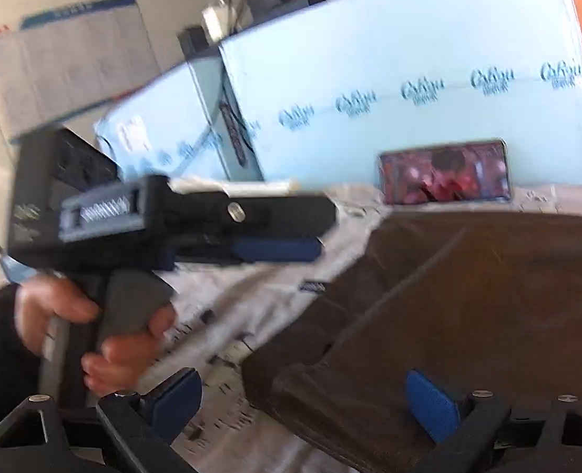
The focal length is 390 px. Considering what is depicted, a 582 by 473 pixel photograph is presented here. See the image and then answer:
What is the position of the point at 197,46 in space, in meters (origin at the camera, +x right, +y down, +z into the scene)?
(-0.186, -0.386, 0.701)

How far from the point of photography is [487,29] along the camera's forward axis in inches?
14.24

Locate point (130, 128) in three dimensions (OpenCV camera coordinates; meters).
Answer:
(-0.352, -0.246, 0.785)

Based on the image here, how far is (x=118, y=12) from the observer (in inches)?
105.74

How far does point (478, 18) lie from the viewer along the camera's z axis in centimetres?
36.0

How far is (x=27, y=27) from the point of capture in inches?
83.87

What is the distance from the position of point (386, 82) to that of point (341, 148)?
0.354 ft

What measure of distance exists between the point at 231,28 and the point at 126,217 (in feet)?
1.902

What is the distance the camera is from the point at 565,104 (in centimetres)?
35.7

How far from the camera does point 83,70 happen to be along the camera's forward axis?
100.71 inches

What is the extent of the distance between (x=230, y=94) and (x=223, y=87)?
0.058 ft

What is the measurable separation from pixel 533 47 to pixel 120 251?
46.0 cm

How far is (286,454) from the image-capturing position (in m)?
0.179

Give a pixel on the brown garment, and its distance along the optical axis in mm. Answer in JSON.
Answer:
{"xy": [524, 308], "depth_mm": 210}

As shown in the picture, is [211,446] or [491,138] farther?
[491,138]

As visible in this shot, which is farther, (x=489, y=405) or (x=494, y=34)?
(x=494, y=34)

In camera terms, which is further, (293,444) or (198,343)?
(198,343)

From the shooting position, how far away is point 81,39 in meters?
2.499
